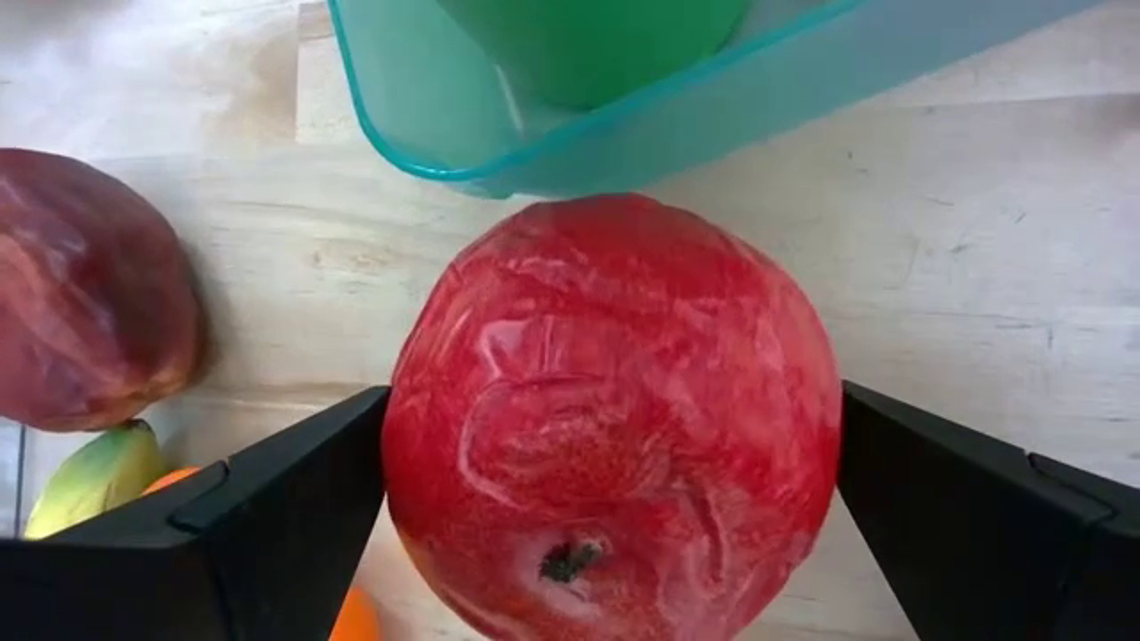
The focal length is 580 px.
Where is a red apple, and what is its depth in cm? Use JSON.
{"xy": [611, 426], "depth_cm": 7.1}
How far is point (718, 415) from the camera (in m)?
0.072
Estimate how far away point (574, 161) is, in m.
0.099
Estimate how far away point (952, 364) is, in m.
0.127
